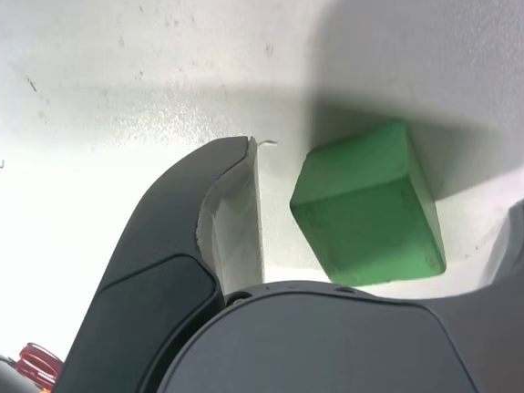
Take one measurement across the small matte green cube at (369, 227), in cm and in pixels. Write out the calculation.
Real size ≈ 5.5 cm
Endpoints: (340, 140), (388, 282)
Size in pixels = √((388 - 340)² + (282 - 140)²) = 150 px
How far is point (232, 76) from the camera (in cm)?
14.4
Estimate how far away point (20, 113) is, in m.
0.194
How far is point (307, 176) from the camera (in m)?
0.127
